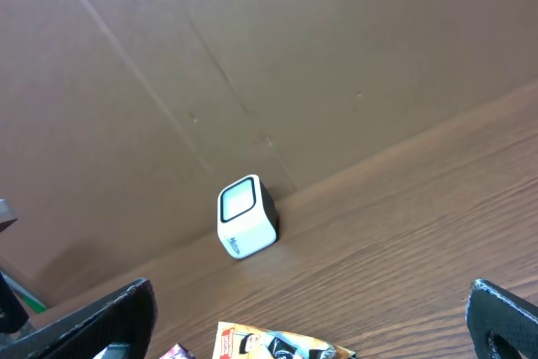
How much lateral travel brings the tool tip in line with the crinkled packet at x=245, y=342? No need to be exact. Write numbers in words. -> Left: two inches.
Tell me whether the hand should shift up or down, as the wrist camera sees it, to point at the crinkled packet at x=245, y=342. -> Down.
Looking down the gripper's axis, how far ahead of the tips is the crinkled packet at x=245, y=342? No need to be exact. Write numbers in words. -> Five inches.
